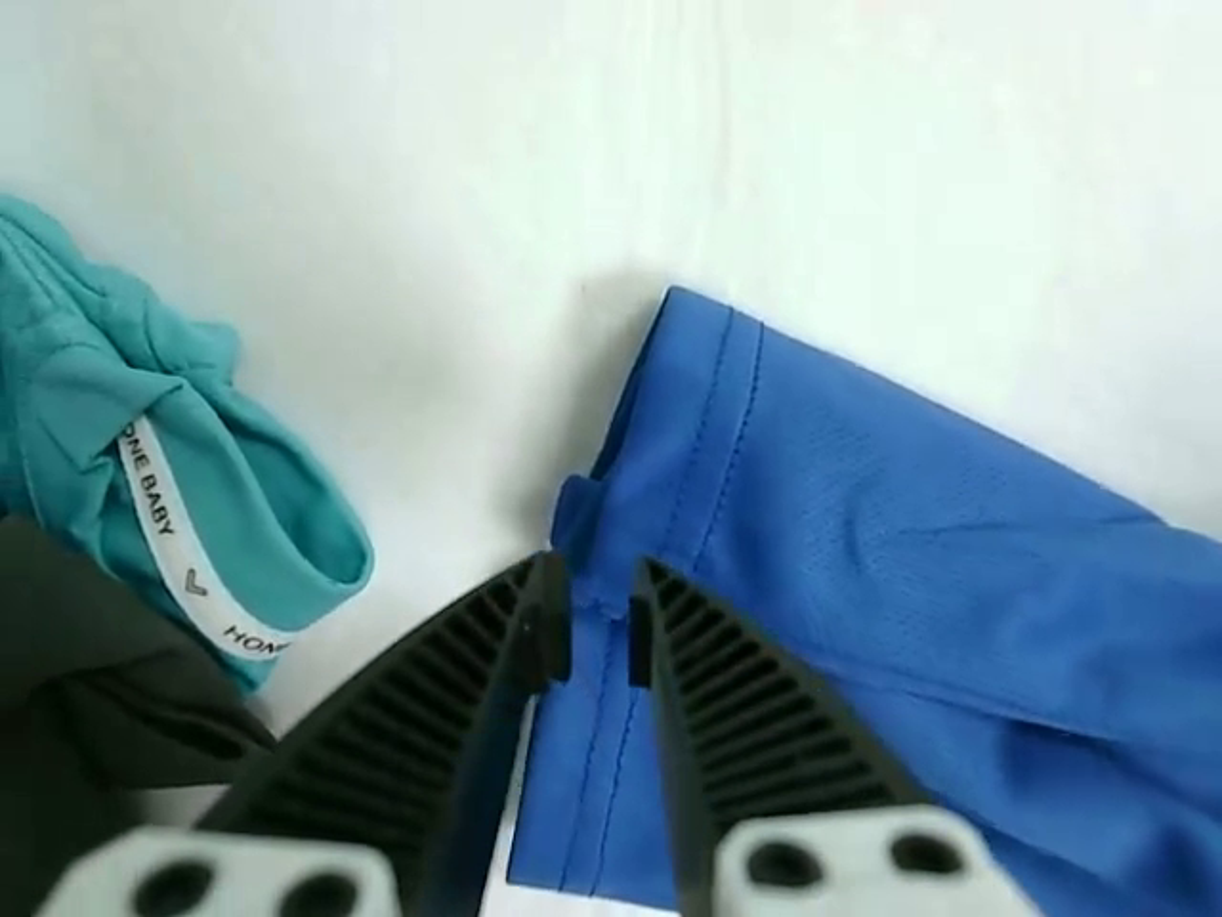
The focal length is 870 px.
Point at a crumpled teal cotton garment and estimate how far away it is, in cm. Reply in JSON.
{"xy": [180, 470], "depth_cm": 15.8}
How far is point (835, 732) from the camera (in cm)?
9.0
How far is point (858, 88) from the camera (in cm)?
15.5
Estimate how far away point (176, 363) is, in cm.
15.9
